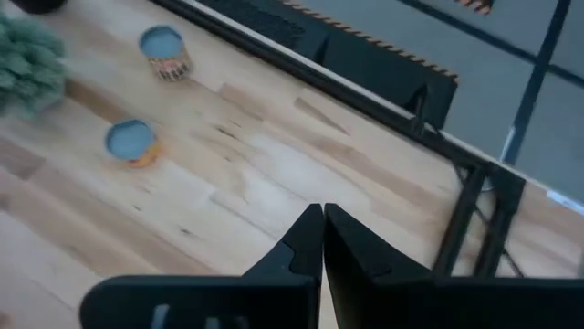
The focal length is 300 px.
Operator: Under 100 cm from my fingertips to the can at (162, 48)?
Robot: Yes
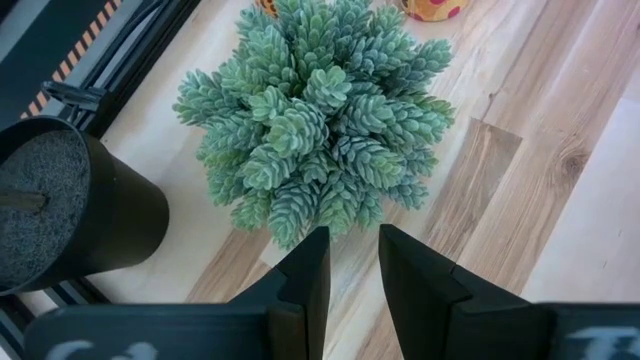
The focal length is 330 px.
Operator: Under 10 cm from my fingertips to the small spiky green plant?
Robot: Yes
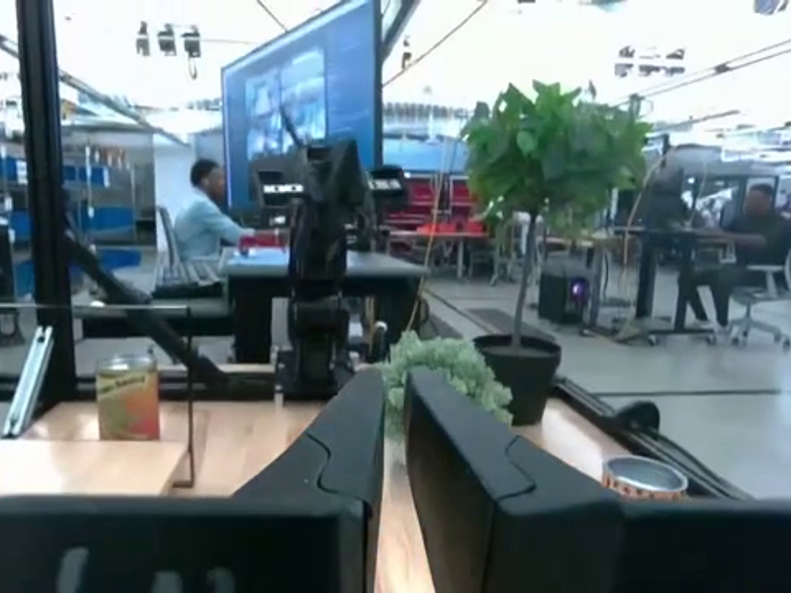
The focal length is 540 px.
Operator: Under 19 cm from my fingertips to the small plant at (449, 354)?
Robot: No
